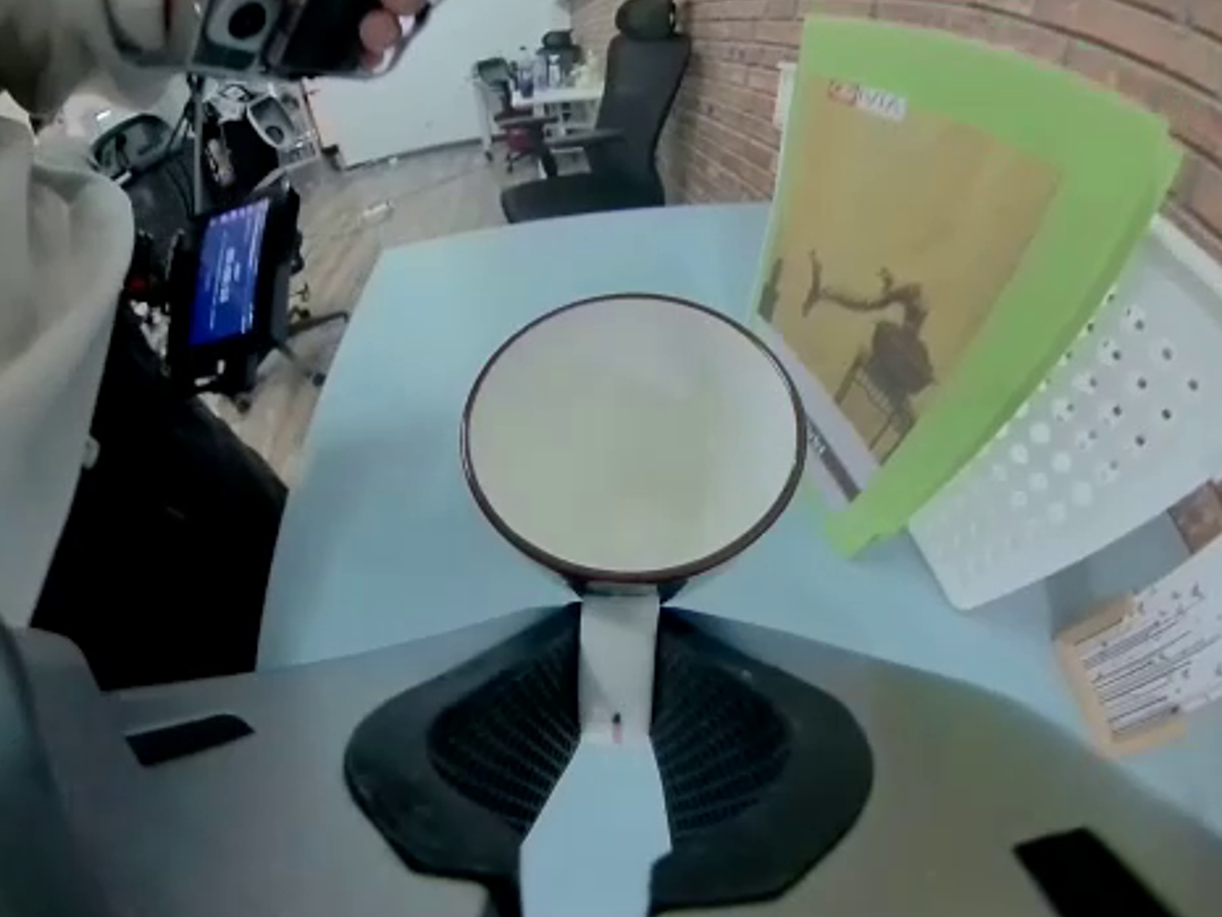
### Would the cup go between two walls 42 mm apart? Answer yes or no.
No

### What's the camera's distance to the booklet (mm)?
111 mm

